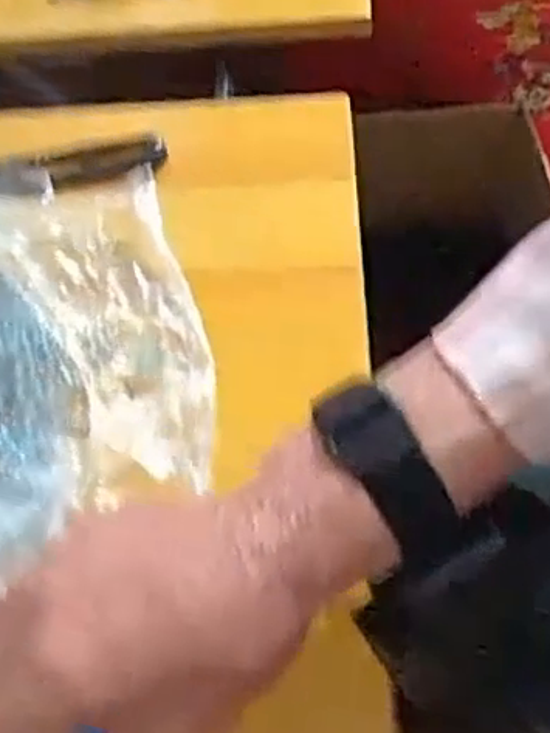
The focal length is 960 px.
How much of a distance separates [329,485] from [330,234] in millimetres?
176

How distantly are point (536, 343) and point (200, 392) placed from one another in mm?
165

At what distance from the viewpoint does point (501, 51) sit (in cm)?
80.1

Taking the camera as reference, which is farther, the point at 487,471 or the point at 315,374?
the point at 315,374

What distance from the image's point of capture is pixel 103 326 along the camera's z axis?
42.1cm

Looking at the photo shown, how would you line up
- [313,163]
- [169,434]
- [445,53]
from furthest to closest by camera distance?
1. [445,53]
2. [313,163]
3. [169,434]

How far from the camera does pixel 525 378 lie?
0.944 feet

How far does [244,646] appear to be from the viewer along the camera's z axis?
0.950ft

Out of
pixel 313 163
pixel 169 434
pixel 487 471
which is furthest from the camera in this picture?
pixel 313 163

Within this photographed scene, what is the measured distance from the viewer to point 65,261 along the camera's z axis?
1.433ft

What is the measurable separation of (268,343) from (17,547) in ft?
0.466

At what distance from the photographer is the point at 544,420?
29.1cm

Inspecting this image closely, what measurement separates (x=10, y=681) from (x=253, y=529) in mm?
79

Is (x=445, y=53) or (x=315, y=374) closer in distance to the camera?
(x=315, y=374)

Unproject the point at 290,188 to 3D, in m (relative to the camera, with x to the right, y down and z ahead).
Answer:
(0.007, -0.085, 0.451)

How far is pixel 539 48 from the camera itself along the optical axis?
798 millimetres

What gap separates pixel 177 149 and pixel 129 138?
0.028 m

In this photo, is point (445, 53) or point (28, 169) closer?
point (28, 169)

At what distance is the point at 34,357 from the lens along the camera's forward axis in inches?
16.20

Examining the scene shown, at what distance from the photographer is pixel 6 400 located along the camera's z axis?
1.325 feet

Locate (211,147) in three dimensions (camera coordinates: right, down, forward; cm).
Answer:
(-3.2, -10.9, 46.7)

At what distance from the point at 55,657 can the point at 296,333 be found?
0.664ft

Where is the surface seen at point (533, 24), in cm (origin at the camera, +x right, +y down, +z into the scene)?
(21.5, -28.5, 77.4)
